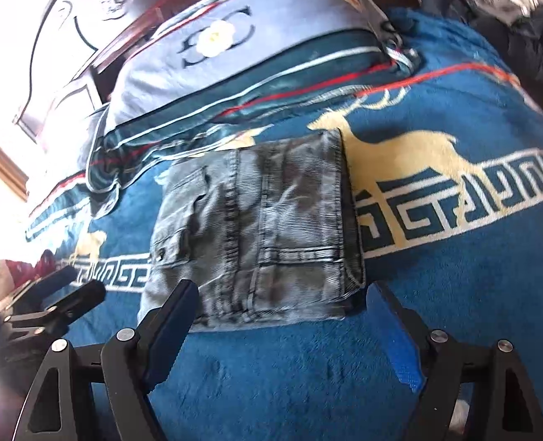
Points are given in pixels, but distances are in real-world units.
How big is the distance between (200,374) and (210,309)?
0.084m

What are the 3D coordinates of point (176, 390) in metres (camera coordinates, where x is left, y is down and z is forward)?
(0.097, 0.171, 0.203)

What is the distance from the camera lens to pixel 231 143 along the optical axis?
385 millimetres

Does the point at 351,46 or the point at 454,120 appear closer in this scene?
the point at 454,120

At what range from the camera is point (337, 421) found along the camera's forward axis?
141mm

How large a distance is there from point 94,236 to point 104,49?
0.717 meters

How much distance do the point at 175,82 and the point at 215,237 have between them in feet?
1.295

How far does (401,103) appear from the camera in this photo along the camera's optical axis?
10.61 inches

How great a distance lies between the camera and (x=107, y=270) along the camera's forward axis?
361 millimetres

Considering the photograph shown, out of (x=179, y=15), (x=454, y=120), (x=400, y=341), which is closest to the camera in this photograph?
(x=400, y=341)

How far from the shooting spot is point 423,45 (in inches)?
11.63

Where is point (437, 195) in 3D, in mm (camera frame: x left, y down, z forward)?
(-154, -22, 200)

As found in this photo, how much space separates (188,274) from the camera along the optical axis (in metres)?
0.213

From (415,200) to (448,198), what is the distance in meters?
0.033

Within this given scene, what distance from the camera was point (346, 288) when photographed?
0.575 ft

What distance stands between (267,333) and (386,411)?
11.9cm

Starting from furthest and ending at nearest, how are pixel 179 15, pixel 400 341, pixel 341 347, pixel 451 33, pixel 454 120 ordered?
pixel 179 15 > pixel 451 33 > pixel 454 120 > pixel 341 347 > pixel 400 341

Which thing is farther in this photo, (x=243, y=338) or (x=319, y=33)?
(x=319, y=33)

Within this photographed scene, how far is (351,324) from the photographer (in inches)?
7.08

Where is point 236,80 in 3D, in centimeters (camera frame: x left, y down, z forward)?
(6.3, -24.2, 39.5)

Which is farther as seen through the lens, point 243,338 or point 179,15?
point 179,15

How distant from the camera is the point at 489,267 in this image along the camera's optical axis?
0.483 ft

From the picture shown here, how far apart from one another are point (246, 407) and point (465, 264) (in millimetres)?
215
